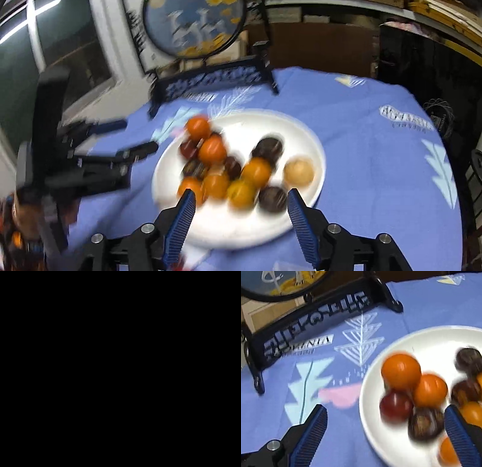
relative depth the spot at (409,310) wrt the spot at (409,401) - 22.8 cm
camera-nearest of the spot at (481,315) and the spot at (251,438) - the spot at (251,438)
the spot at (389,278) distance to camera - 106.6 cm
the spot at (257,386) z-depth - 35.3 cm
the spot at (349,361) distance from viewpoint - 35.3 cm
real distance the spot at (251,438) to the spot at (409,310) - 44.2 cm
